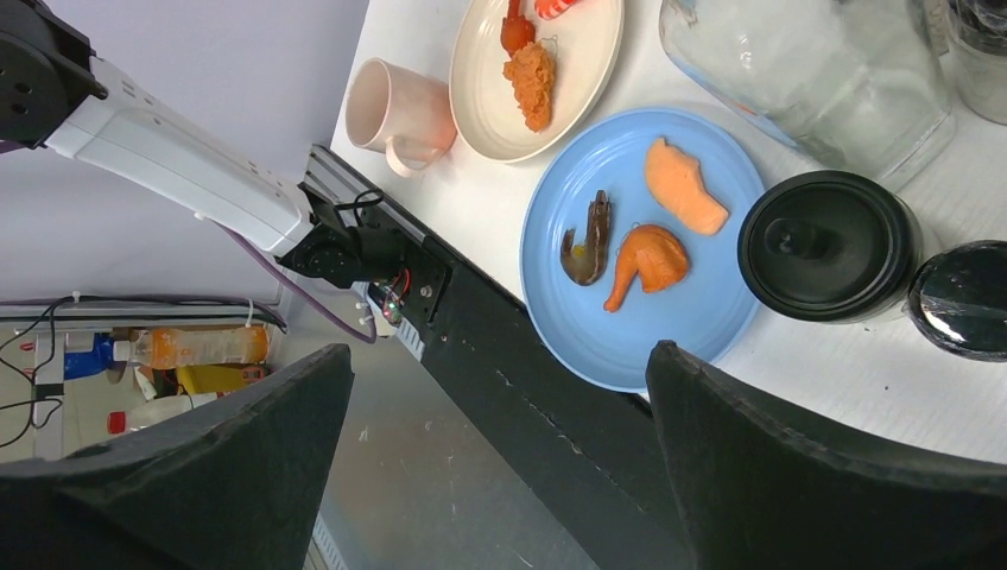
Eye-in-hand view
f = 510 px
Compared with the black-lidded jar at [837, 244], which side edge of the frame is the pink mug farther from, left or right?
right
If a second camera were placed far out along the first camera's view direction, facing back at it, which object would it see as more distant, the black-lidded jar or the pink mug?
the black-lidded jar
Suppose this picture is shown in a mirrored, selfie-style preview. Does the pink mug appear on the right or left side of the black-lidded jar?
right
